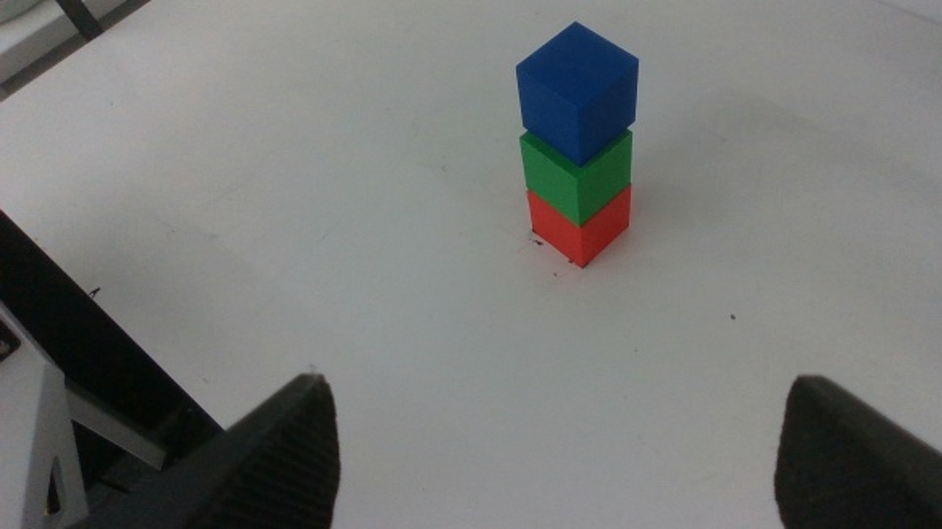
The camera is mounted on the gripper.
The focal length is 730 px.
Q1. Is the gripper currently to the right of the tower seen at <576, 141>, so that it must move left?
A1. no

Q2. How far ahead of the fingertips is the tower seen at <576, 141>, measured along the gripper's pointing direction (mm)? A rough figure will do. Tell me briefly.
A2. 298 millimeters along the approach axis.

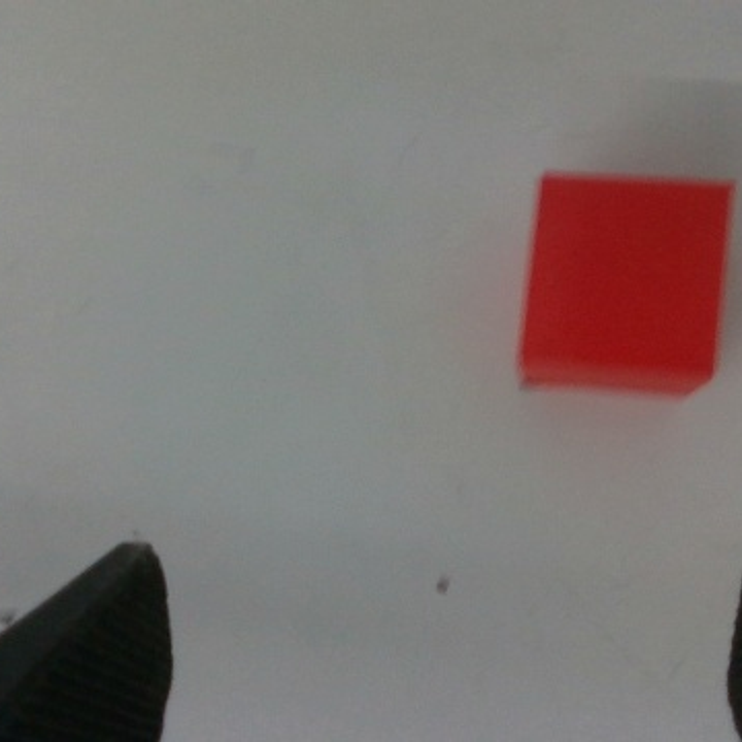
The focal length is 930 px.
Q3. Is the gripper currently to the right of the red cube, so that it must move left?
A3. no

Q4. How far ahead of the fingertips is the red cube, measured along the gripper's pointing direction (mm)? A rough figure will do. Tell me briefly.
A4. 137 millimeters along the approach axis.

